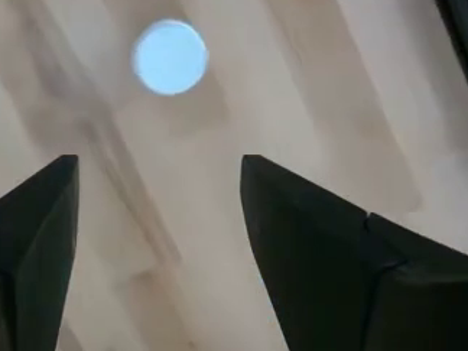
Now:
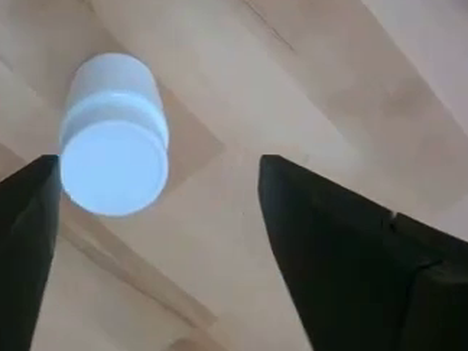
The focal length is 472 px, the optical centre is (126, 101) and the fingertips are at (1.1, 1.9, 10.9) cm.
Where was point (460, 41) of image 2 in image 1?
[417, 98]
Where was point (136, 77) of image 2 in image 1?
[188, 37]
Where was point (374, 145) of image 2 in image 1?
[341, 155]
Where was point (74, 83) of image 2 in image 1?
[149, 29]
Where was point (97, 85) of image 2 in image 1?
[161, 35]
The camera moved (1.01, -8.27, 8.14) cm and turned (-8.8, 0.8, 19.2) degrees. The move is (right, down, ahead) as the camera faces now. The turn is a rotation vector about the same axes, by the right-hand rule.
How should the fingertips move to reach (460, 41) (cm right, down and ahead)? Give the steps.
Same point in image 1: (417, 98)
Lens distortion: small
Corrected for the turn = (417, 98) rotated by (8.8, -0.8, -19.2) degrees = (387, -71)
Parallax in y = -71 - 41 = -112 px
Pixels from centre = -71 - 101 = -172 px
Depth = (focal length × move down - pixels from centre × move ahead) / parallax = (472 × (-8.27) - (-172) × 8.14) / (-112) = (-3903.44 - (-1400.08)) / (-112) = -2503.36 / (-112) = 22.4 cm
Right of the camera ≈ 16.1 cm
Down from the camera ≈ -2.9 cm
Offset = (right, down, depth) - fingertips = (16.1, -2.9, 22.4) - (1.1, 1.9, 10.9) = (15.0, -4.8, 11.5) cm
Is that point where the fingertips would close? no
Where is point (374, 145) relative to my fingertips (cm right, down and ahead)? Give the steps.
Same point in image 1: (341, 155)
Lens distortion: small
Corrected for the turn = (341, 155) rotated by (8.8, -0.8, -19.2) degrees = (328, 11)
Parallax in y = 11 - 145 = -134 px
Pixels from centre = 11 - 101 = -90 px
Depth = (focal length × move down - pixels from centre × move ahead) / parallax = (472 × (-8.27) - (-90) × 8.14) / (-134) = (-3903.44 - (-732.6)) / (-134) = -3170.84 / (-134) = 23.7 cm
Right of the camera = (x - centre x) × depth / focal length = (374 - 126) × 23.7 / 472 = 12.5 cm
Down from the camera = (y - centre y) × depth / focal length = (145 - 101) × 23.7 / 472 = 2.2 cm
Offset = (right, down, depth) - fingertips = (12.5, 2.2, 23.7) - (1.1, 1.9, 10.9) = (11.4, 0.3, 12.8) cm
Is that point where the fingertips would close? no
